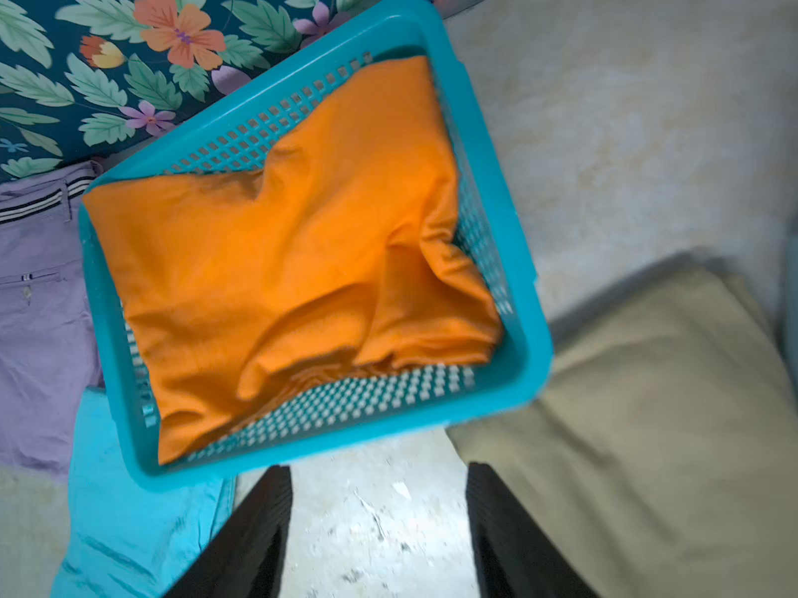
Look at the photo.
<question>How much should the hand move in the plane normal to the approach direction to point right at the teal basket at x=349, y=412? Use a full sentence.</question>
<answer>The in-plane displacement from the gripper axis to the teal basket at x=349, y=412 amounts to 0.3 inches to the left and 3.2 inches down.</answer>
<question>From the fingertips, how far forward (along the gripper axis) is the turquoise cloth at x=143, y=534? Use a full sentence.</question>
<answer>To be level with the turquoise cloth at x=143, y=534, the gripper must still advance 6.4 inches.</answer>
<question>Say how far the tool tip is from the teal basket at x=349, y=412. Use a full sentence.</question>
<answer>From the fingertips, the distance to the teal basket comes to 5.4 inches.</answer>
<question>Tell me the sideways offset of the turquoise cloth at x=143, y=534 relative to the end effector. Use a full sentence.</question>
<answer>The TCP must translate sideways to align with the turquoise cloth at x=143, y=534, by 9.8 inches to the left.</answer>
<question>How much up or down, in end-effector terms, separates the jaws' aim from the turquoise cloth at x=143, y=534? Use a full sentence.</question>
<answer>The gripper-frame vertical offset from the gripper line to the turquoise cloth at x=143, y=534 comes out to 12.1 inches down.</answer>
